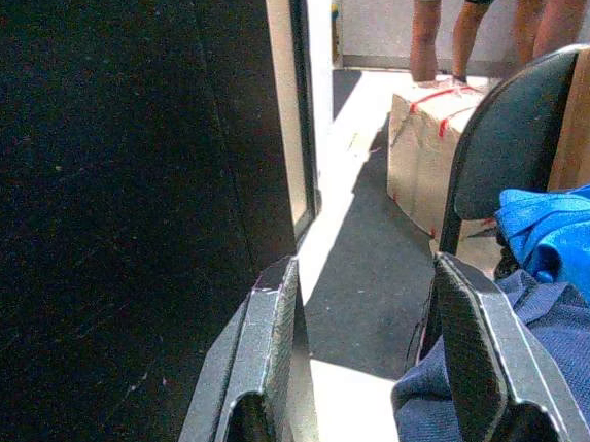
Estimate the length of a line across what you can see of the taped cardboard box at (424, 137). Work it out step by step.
Real span: about 36.5 cm
Edge pixels: (403, 210), (441, 85)
Span in the image = sqrt((441 - 403)^2 + (210 - 85)^2) = 131 px
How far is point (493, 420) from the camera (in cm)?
6.9
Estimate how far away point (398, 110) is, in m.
1.12
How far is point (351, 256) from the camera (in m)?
1.16
